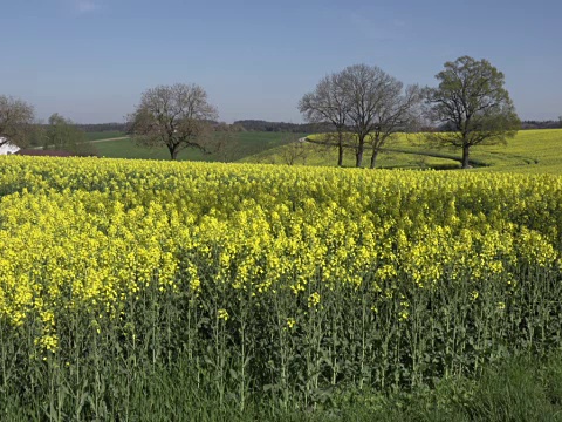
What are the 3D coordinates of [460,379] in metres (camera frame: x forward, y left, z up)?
(6.61, -1.93, -1.81)

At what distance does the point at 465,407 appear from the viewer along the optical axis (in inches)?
237

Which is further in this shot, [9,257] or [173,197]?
[173,197]

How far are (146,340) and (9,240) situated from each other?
277 centimetres

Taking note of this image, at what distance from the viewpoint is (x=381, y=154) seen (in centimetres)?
7077

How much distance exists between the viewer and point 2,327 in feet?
18.8

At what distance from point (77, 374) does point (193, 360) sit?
1.32m

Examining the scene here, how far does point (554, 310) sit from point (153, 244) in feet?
16.6

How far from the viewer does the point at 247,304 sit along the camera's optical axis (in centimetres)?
625

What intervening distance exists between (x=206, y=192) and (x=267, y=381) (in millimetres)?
8360

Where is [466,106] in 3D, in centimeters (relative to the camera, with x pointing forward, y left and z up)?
(6394, -1930, 1091)

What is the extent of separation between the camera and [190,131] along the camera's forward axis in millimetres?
67656

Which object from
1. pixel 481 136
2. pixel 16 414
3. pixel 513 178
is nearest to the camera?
pixel 16 414

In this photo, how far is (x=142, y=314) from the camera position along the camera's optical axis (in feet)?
20.4

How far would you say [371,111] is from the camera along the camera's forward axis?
2531 inches

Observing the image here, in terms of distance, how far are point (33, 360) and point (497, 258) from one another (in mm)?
5746

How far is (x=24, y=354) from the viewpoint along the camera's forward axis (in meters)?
5.45

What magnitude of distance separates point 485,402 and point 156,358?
3.27m

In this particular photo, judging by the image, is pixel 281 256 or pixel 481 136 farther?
pixel 481 136

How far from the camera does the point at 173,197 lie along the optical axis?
13099 millimetres

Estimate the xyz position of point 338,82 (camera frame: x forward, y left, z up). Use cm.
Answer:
(6579, -623, 1382)

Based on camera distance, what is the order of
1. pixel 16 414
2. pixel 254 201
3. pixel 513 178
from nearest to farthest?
pixel 16 414 < pixel 254 201 < pixel 513 178

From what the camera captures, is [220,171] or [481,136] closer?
[220,171]
